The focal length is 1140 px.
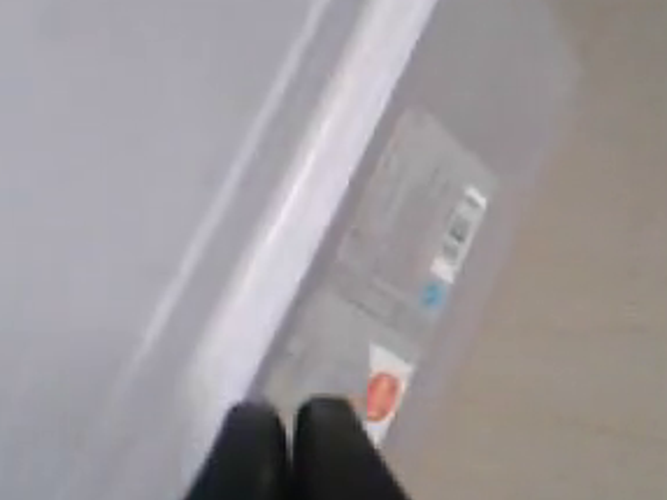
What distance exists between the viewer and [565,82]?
226mm

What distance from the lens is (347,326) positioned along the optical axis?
0.18 m

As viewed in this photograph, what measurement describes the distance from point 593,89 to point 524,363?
55mm

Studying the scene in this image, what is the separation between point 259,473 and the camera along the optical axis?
0.327ft

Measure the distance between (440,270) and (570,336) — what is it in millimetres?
29

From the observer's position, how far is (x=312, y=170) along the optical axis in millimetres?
164

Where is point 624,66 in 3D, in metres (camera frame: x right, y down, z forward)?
(0.055, -0.035, 0.219)

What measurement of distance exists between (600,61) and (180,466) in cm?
11.6

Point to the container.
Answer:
[61,247]

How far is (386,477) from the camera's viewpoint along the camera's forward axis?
0.328ft

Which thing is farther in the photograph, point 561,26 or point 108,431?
point 561,26

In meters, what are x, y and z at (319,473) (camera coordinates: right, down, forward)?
(-0.001, 0.019, 0.100)

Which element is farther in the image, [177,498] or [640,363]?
[640,363]

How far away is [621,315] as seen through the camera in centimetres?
19.9

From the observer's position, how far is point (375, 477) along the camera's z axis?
0.327ft

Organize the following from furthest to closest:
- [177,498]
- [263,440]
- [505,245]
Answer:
[505,245] → [177,498] → [263,440]

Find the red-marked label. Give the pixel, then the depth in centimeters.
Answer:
(382, 391), 19.5 centimeters

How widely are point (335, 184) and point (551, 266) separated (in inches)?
2.45

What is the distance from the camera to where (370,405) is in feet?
0.64
